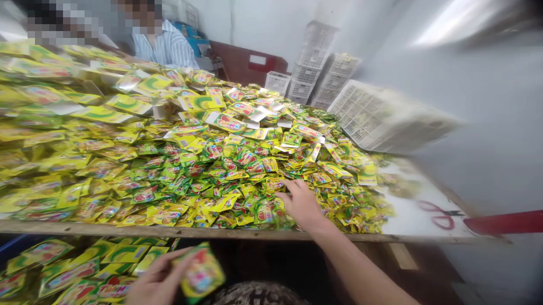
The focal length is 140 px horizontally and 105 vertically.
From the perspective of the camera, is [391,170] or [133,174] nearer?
[133,174]

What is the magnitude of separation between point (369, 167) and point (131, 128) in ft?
2.67

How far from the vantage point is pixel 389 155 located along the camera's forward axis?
749mm

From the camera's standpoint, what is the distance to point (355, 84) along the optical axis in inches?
32.14

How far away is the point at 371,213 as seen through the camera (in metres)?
0.42

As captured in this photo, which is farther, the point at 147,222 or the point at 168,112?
the point at 168,112

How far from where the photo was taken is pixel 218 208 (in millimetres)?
350

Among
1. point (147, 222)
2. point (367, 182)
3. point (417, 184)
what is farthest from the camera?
point (417, 184)

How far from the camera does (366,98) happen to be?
0.70 meters

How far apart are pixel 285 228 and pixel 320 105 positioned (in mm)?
3046

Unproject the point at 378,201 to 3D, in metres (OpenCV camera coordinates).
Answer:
(0.396, 0.243, 0.485)

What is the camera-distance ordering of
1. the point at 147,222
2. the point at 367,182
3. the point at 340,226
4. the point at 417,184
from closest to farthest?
the point at 147,222 → the point at 340,226 → the point at 367,182 → the point at 417,184

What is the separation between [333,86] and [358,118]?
2141 millimetres

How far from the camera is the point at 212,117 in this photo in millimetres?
442

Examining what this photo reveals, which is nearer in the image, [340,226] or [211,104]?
[340,226]

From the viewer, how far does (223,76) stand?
9.955ft

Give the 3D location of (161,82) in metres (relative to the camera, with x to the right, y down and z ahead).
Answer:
(-0.387, -0.335, 0.503)

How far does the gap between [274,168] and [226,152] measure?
164mm

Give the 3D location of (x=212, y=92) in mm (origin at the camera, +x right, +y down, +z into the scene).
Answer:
(-233, -324, 552)

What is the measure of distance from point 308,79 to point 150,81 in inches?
102.16

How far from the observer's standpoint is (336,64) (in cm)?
202.1

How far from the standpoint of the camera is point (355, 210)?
38.2 cm

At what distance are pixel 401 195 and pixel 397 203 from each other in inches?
3.08
